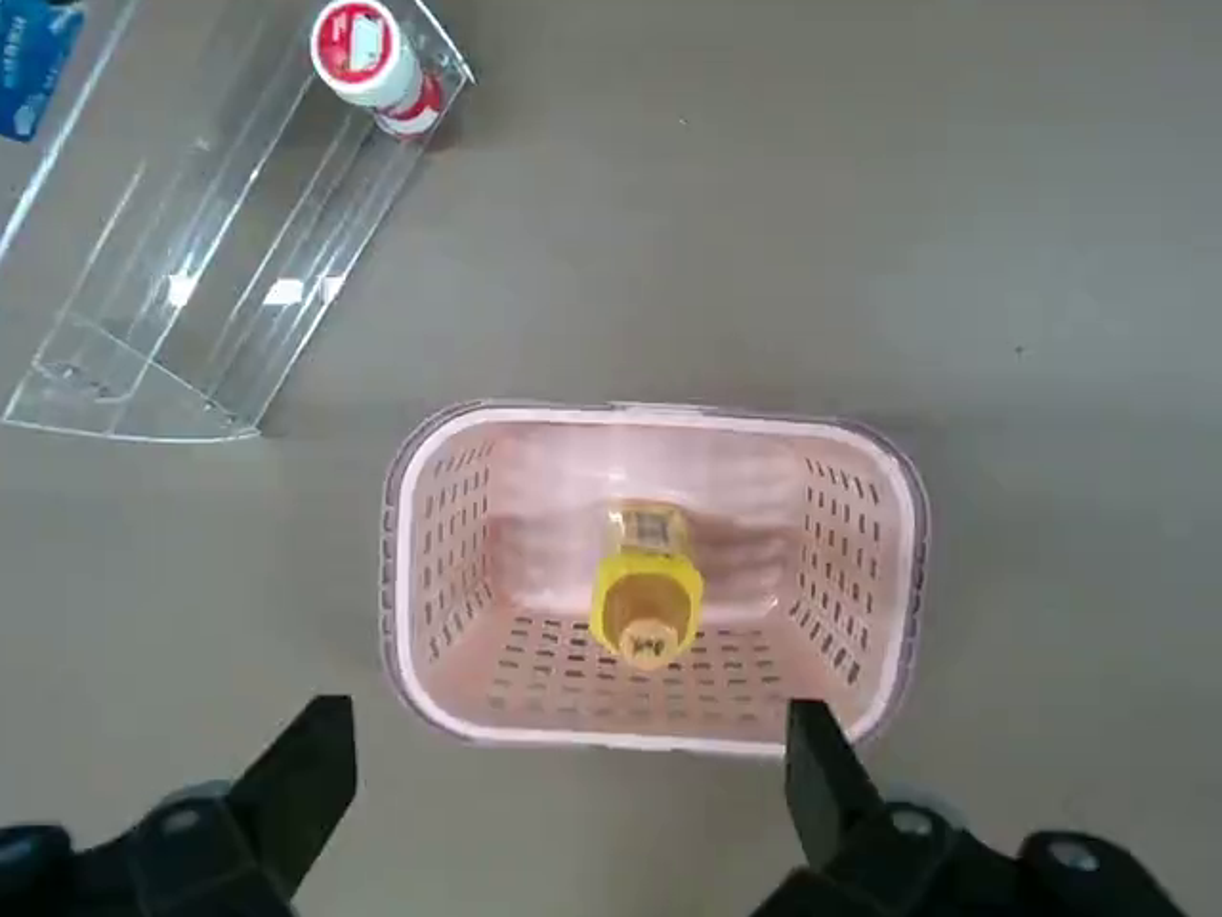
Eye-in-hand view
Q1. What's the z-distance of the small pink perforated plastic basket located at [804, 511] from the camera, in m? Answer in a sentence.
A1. The small pink perforated plastic basket located at [804, 511] lies at roughly 0.554 m from the camera.

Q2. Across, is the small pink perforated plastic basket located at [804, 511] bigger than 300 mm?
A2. no

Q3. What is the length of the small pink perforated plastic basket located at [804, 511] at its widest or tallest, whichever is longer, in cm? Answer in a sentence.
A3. The maximum extent of the small pink perforated plastic basket located at [804, 511] is roughly 29.9 cm.

